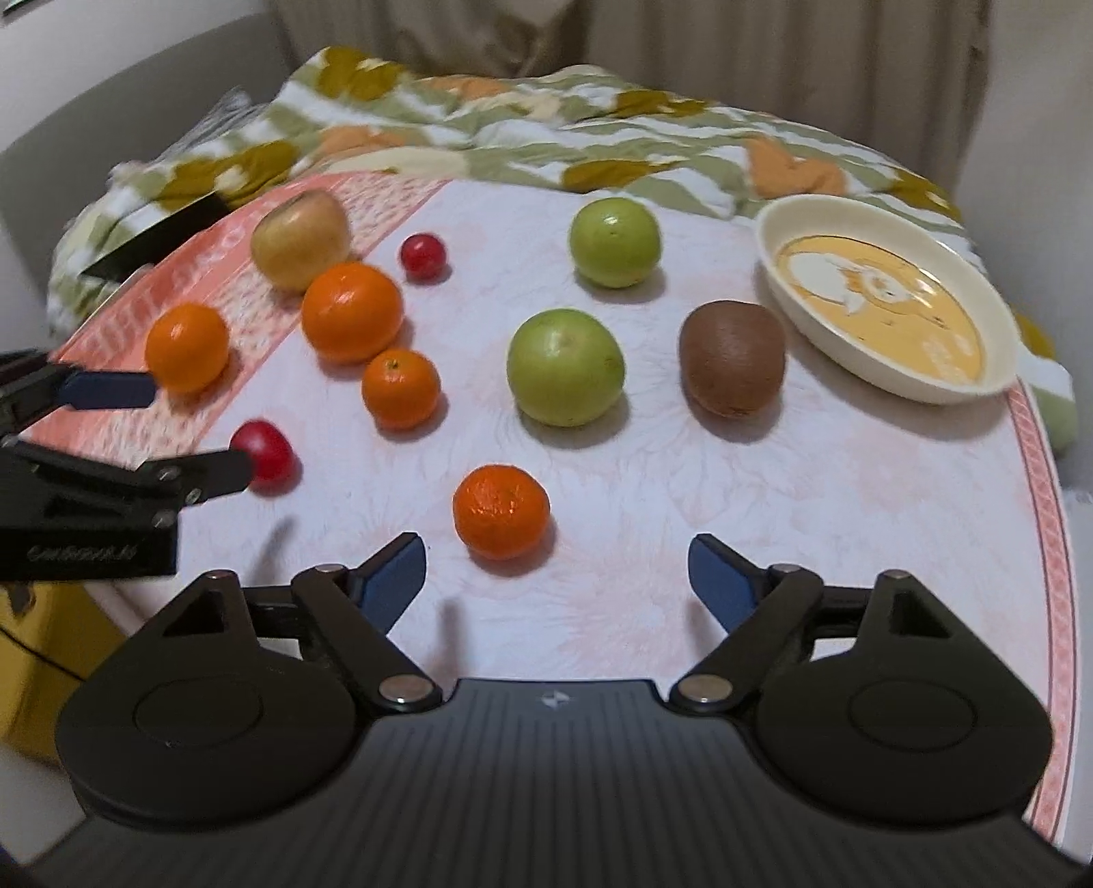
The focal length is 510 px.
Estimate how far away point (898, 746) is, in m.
0.038
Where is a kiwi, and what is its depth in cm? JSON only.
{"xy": [731, 358], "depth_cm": 21.5}
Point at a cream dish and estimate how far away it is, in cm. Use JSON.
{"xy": [889, 301], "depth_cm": 28.6}
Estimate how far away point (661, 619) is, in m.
0.177
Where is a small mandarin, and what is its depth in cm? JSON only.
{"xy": [501, 509], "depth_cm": 17.9}
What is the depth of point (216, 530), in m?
0.202
